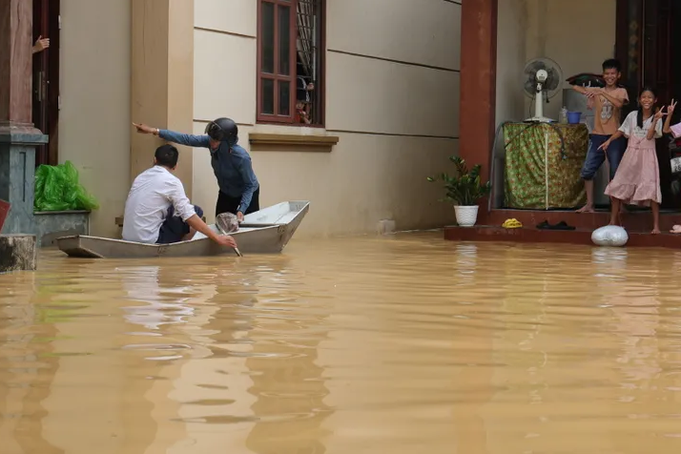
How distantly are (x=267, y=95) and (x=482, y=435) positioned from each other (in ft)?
32.3

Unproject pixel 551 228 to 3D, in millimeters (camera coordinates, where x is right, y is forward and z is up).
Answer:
(2215, 14241, -16)

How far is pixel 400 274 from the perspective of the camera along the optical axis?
9.67m

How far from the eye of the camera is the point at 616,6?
15777mm

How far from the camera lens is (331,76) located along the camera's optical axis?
1450 centimetres

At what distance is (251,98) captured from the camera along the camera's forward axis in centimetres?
1313

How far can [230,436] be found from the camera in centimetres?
390

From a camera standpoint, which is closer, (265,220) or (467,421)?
(467,421)

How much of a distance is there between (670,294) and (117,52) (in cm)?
594

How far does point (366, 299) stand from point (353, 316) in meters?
0.91

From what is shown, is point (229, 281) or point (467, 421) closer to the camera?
point (467, 421)

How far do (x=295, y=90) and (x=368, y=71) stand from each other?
1.56m

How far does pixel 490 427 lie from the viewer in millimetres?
4064

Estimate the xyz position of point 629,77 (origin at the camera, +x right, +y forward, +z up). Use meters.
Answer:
(3.36, 15.68, 1.73)

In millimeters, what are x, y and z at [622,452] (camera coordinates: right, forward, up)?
(774, 3739, -620)

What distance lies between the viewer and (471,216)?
14.5 meters

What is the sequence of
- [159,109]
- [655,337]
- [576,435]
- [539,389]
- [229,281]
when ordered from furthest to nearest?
[159,109] → [229,281] → [655,337] → [539,389] → [576,435]

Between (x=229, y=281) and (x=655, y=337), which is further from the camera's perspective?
(x=229, y=281)

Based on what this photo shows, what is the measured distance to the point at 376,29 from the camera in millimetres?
15342

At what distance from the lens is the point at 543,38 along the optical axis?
16.4 m

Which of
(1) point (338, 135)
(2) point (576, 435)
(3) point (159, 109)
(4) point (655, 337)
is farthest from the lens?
(1) point (338, 135)

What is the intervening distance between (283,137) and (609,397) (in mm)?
9214

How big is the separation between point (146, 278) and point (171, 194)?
1.80m
